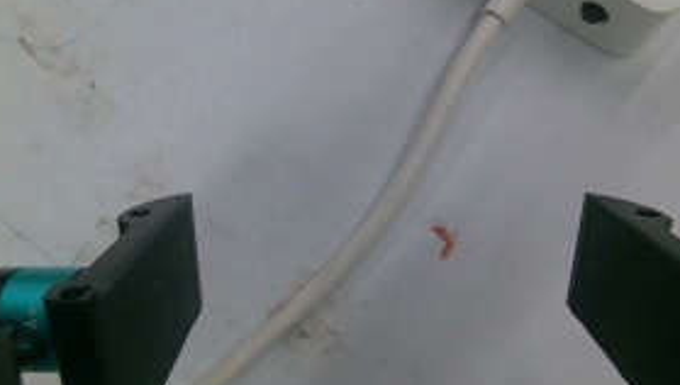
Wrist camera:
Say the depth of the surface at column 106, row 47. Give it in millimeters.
199
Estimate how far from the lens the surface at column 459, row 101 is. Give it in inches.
7.0
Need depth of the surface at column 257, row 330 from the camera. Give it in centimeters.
17.2
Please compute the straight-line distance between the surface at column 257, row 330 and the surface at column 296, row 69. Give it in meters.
0.091
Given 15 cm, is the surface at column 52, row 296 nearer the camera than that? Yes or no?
yes
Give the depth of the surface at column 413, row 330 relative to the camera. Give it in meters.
0.168
